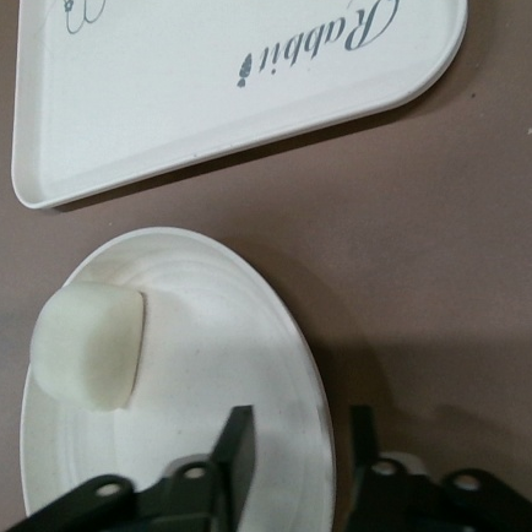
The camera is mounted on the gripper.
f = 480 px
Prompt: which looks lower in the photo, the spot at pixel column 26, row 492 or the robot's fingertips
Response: The spot at pixel column 26, row 492.

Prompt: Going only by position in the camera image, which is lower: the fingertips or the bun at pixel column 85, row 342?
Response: The fingertips.

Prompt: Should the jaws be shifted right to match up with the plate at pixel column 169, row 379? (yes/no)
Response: No.

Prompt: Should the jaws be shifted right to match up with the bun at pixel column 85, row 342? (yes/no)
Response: No.

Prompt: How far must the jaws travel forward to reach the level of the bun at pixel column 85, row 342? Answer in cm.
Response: 5.4 centimeters.

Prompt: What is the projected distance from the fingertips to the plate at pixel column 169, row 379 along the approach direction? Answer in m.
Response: 0.060 meters.

